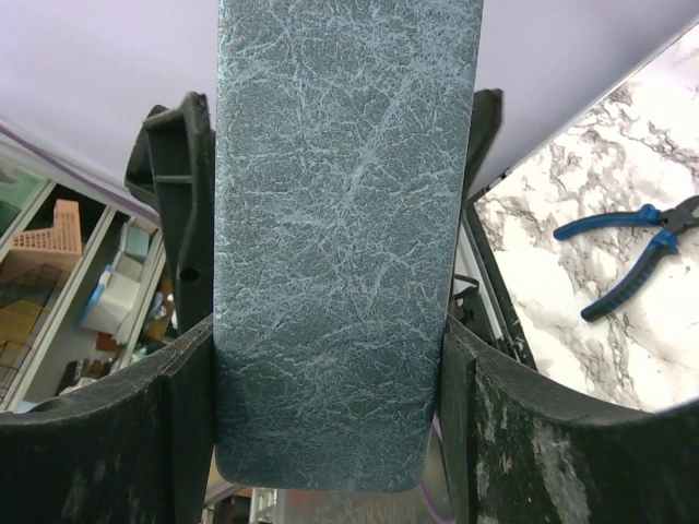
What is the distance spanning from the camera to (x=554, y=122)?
0.613m

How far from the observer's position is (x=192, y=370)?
9.8cm

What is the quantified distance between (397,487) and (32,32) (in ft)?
2.048

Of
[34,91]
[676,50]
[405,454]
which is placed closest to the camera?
[405,454]

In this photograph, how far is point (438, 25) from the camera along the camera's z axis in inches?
4.01

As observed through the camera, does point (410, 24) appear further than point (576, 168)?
No

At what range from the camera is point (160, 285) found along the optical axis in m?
2.258

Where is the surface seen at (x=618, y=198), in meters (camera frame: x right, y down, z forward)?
(0.293, -0.074, 0.467)

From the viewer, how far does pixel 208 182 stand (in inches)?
5.78

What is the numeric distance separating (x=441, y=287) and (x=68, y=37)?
587mm

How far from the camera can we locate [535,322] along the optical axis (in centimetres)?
48.7

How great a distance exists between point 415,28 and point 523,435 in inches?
3.58

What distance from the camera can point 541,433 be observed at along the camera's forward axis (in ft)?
0.187

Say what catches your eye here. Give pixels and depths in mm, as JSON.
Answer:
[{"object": "case", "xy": [347, 218], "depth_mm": 109}]

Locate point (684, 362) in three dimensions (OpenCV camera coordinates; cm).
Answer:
(28.1, 8.3, 35.8)

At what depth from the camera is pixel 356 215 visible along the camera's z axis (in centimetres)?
10.9

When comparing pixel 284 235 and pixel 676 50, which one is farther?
pixel 676 50

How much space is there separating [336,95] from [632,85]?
1.844 feet
